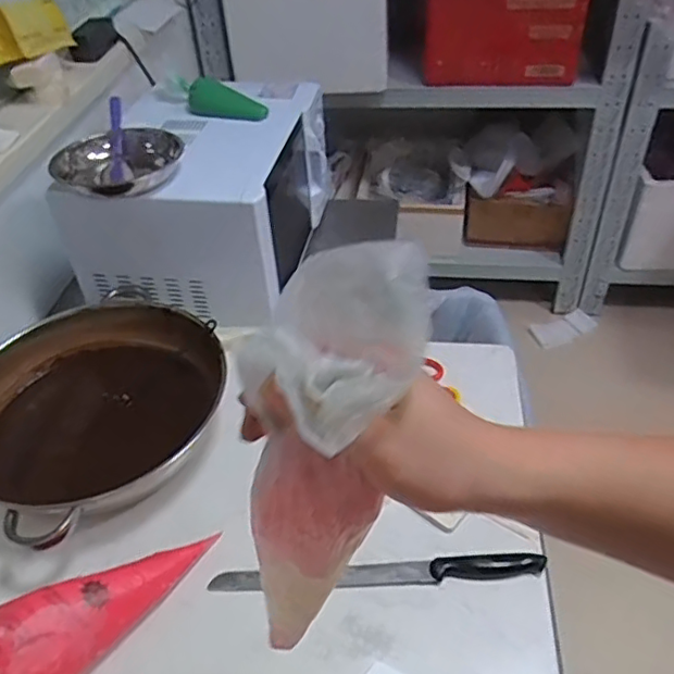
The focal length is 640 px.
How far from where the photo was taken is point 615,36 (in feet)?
5.188

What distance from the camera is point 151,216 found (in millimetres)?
916

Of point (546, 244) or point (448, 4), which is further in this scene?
point (546, 244)

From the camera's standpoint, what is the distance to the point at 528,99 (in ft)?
5.782

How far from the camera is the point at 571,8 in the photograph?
150.7 cm

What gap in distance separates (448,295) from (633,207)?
0.849m

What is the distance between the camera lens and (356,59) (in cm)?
168.0

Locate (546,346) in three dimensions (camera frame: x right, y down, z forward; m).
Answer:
(0.725, 0.032, 2.211)

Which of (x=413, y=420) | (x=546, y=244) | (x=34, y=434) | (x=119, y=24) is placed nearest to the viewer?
(x=413, y=420)

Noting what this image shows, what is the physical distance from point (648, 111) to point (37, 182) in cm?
154.3

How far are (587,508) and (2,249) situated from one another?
956mm

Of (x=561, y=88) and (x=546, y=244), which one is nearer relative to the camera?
(x=561, y=88)

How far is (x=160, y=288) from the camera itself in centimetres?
100.8

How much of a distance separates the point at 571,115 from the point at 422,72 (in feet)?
1.524

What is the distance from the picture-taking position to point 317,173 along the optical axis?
119.6 cm

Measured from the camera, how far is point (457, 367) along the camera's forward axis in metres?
0.966

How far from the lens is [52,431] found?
112.6 centimetres

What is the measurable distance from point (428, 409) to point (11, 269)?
91.7cm

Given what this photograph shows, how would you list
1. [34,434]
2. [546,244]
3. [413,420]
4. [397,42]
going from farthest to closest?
[546,244] > [397,42] > [34,434] > [413,420]

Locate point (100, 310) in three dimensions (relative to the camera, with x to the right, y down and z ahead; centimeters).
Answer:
(-35.0, -3.9, 94.6)

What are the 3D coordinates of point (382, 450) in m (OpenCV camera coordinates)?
(0.021, 0.053, 0.299)

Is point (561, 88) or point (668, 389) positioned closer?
point (561, 88)

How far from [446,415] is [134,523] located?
58.7cm
